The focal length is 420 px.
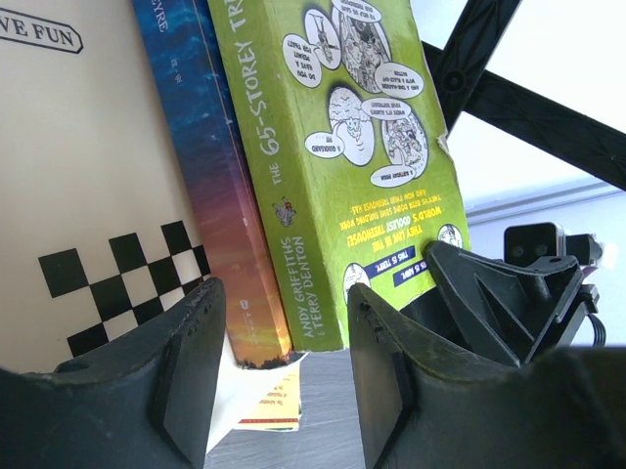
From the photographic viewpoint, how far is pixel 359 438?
2.313 feet

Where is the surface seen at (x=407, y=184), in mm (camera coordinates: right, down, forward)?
(47, -25, 215)

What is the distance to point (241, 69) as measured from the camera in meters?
0.16

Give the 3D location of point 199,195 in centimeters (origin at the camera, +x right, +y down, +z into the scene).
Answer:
(-4.6, -1.5, 16.7)

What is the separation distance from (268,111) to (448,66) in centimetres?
14.5

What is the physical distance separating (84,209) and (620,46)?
296 millimetres

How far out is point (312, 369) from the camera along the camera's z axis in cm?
63.3

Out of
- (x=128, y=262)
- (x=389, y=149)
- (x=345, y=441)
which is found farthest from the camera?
(x=345, y=441)

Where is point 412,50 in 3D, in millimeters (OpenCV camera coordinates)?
(54, -101, 234)

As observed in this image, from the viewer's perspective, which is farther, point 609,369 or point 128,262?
point 128,262

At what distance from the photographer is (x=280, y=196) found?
16.1 centimetres

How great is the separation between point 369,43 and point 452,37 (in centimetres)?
7.0

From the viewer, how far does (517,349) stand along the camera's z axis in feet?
0.77

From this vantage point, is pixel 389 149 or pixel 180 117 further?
pixel 389 149

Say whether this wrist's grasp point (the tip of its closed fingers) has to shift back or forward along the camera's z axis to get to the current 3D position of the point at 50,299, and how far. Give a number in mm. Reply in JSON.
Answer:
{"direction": "back", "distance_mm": 35}

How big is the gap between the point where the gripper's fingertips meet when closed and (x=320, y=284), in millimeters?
17

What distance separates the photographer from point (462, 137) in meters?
0.57

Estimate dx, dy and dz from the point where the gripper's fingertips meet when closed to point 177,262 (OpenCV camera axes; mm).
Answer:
(-42, -8, 11)

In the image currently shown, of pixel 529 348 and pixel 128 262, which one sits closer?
pixel 128 262

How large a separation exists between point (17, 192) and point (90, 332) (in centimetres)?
4.5

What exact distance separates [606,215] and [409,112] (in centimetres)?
63.5

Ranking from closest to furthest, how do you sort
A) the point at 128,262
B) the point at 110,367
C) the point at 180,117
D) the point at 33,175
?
1. the point at 110,367
2. the point at 33,175
3. the point at 128,262
4. the point at 180,117

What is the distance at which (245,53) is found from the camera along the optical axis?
0.15 meters

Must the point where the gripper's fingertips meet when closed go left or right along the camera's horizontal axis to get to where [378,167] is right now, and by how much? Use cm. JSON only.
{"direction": "right", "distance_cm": 4.0}

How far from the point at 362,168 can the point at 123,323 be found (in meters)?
0.12

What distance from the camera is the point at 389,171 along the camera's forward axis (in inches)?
8.05

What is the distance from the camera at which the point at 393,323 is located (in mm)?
100
